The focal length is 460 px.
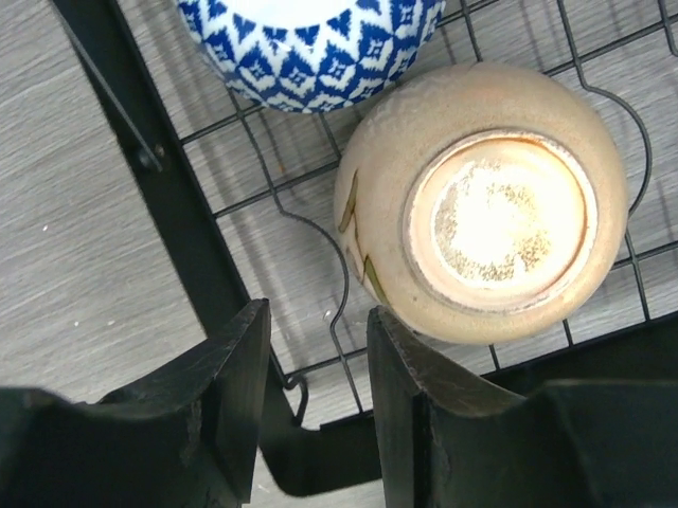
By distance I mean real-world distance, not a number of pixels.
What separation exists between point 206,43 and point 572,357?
209 millimetres

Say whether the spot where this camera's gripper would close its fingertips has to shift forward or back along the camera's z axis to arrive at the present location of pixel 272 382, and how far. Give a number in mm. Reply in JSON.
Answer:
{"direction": "forward", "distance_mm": 70}

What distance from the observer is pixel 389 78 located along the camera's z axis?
191 mm

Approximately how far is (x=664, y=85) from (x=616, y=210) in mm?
104

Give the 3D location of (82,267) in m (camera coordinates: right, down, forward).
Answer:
(-0.145, 0.008, 0.253)

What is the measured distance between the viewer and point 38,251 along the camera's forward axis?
252 mm

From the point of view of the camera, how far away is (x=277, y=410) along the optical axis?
21.4 centimetres

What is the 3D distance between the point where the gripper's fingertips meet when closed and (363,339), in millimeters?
106

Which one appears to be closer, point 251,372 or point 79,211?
point 251,372

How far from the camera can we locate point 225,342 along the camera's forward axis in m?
0.106

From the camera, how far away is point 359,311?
246mm

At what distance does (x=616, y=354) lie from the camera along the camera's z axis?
20.5 cm

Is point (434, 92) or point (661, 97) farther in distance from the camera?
point (661, 97)

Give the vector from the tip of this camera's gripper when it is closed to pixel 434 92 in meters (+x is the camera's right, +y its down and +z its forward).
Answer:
(0.040, -0.074, 0.007)

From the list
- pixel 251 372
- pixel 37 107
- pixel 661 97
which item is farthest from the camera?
pixel 37 107

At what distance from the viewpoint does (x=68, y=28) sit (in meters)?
0.145

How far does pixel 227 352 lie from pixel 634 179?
0.214 meters

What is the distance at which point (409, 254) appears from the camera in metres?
0.152

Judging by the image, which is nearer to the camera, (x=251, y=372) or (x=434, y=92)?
(x=251, y=372)

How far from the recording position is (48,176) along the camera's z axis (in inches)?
9.54

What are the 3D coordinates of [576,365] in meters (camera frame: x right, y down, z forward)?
(0.108, 0.051, 0.209)

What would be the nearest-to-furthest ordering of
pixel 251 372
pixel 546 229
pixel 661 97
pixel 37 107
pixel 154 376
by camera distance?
pixel 154 376
pixel 251 372
pixel 546 229
pixel 661 97
pixel 37 107

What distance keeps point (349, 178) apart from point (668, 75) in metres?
0.160

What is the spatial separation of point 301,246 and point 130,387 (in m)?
0.163

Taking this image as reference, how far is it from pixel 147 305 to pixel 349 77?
168mm

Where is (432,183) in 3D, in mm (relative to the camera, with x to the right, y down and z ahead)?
(30, -22, 147)

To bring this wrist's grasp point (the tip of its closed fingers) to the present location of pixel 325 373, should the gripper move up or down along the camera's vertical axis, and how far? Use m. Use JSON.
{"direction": "down", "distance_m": 0.047}
